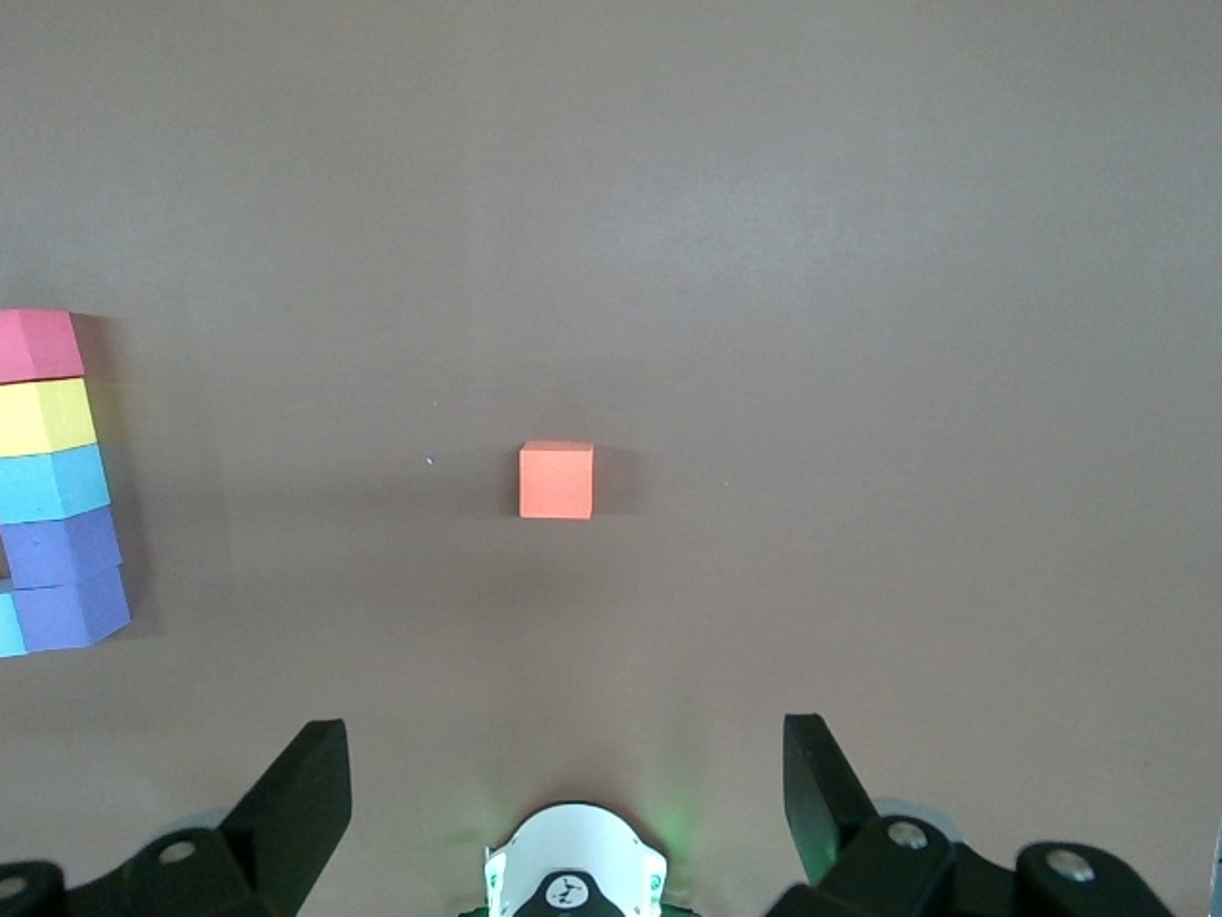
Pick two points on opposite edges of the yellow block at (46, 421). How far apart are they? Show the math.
Real size ≈ 6.0 cm
Edge pixels: (42, 383), (49, 451)
Apparent size = √((49 - 42)² + (451 - 383)²) = 68 px
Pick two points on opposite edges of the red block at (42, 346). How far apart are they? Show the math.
Real size ≈ 6.1 cm
Edge pixels: (42, 310), (42, 379)
Apparent size = 379 - 310 = 69 px
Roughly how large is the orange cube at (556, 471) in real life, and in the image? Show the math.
Real size ≈ 6.7 cm
Edge pixels: (556, 442), (556, 518)
Apparent size = 518 - 442 = 76 px
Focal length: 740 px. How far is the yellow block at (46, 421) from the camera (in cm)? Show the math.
Depth = focal length · real size / apparent size = 740 · 6.0 / 68 = 65.3 cm
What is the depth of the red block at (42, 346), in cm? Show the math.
Depth = focal length · real size / apparent size = 740 · 6.1 / 69 = 65.4 cm
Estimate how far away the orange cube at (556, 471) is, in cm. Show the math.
Depth = focal length · real size / apparent size = 740 · 6.7 / 76 = 65.2 cm
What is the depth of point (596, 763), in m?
0.756
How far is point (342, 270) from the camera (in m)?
0.669
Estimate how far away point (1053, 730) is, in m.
0.746
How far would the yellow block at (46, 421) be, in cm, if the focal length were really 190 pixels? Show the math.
Depth = focal length · real size / apparent size = 190 · 6.0 / 68 = 16.8 cm
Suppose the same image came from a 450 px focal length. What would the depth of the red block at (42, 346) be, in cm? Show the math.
Depth = focal length · real size / apparent size = 450 · 6.1 / 69 = 39.8 cm
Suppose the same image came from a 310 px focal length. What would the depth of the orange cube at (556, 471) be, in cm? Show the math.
Depth = focal length · real size / apparent size = 310 · 6.7 / 76 = 27.3 cm
